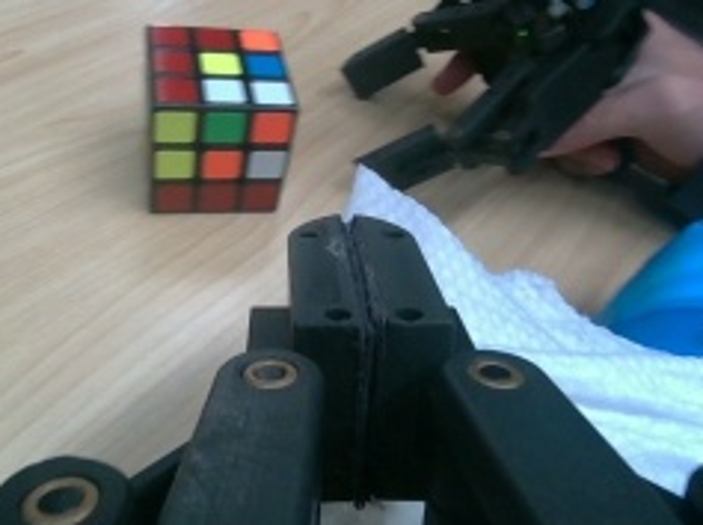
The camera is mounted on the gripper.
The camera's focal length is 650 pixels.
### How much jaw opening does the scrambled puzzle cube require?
5.4 centimetres

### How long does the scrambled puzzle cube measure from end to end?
7.5 centimetres

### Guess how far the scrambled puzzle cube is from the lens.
24.4 centimetres

